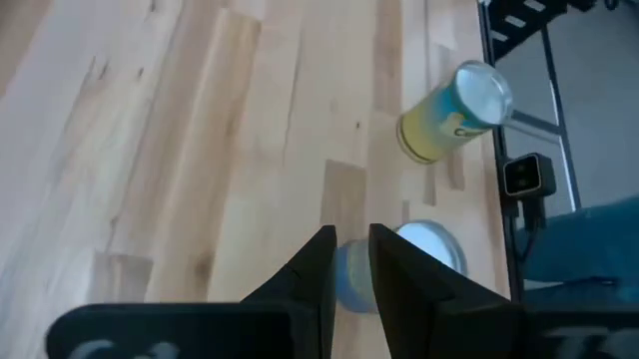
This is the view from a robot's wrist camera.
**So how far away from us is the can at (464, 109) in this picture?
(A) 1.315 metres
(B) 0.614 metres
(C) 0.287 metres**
C

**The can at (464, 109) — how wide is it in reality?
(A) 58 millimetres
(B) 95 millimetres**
A

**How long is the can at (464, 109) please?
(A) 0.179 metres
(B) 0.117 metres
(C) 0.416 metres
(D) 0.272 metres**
B

